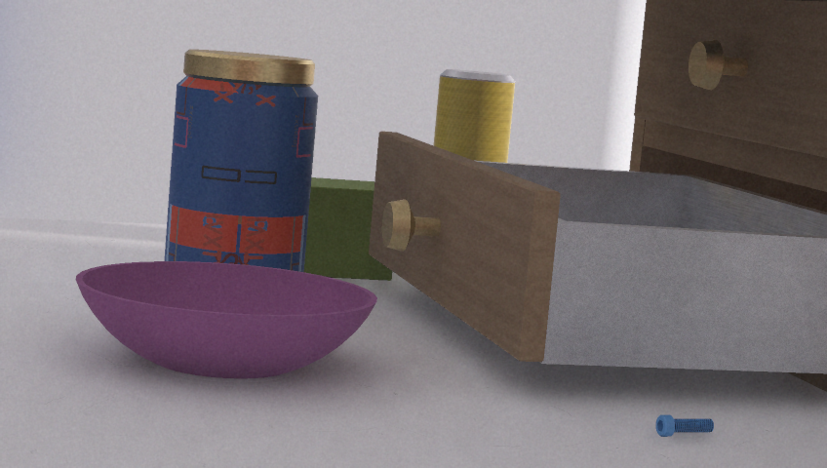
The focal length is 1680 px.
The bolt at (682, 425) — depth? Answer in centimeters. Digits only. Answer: 72.3
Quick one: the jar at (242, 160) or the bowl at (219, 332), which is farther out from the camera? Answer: jar
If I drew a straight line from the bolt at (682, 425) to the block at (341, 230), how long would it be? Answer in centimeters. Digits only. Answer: 38.9
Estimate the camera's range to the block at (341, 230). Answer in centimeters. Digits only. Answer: 106.6
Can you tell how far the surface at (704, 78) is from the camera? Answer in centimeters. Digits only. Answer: 91.8
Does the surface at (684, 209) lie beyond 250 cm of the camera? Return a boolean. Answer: false
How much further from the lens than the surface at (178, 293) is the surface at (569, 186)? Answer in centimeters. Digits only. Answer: 23.2
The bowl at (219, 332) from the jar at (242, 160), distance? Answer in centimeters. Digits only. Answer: 21.9
